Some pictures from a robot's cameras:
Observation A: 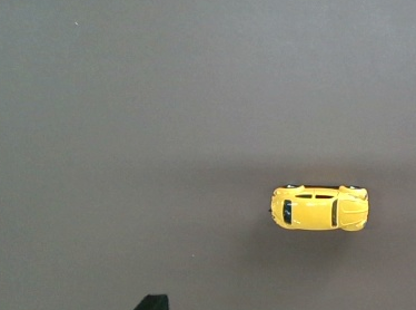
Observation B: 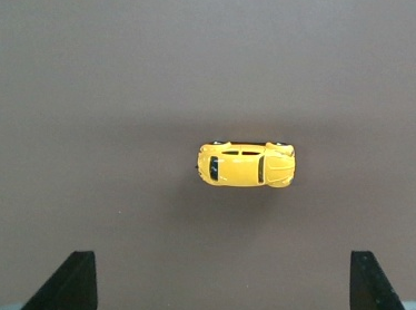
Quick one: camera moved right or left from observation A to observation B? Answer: right
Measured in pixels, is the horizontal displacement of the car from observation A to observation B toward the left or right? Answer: left
